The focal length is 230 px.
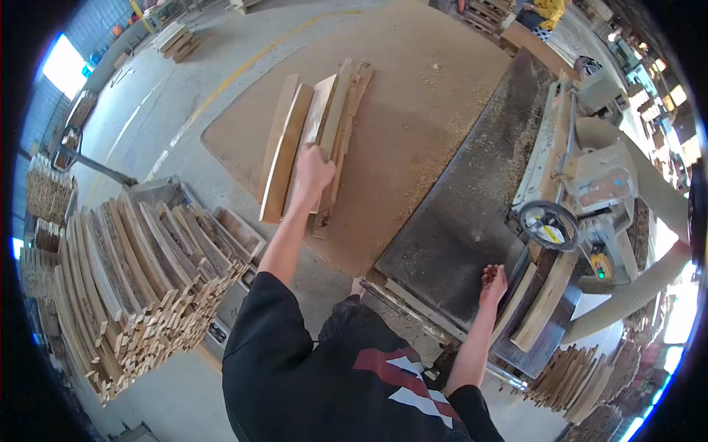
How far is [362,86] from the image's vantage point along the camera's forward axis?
2.387ft

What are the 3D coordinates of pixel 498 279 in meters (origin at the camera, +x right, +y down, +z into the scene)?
(0.398, 0.186, 0.550)

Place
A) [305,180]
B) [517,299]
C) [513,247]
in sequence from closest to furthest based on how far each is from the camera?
1. [305,180]
2. [517,299]
3. [513,247]

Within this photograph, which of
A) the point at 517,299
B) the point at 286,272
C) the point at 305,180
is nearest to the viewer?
the point at 286,272

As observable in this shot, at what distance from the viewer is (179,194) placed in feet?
4.494

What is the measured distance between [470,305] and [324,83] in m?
0.857

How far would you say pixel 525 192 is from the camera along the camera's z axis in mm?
577

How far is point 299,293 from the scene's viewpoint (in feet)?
4.596

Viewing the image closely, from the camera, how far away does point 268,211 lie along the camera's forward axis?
21.35 inches

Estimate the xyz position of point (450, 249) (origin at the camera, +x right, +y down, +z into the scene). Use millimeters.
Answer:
(266, 102, 632)

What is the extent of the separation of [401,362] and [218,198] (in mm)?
1680

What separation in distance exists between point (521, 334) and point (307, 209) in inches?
31.25

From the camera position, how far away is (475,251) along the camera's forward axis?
634mm

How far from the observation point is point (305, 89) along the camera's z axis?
2.197 ft

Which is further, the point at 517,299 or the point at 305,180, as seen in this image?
the point at 517,299

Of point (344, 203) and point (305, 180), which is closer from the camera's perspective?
point (305, 180)

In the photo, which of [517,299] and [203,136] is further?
[203,136]

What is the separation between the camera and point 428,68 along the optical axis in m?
0.778

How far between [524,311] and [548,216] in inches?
14.77

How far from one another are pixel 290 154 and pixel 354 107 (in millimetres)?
271

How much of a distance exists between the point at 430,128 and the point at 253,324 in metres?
0.758

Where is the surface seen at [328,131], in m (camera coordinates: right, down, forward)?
(-0.086, -0.227, 0.582)

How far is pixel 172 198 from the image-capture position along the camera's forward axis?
132.0 cm
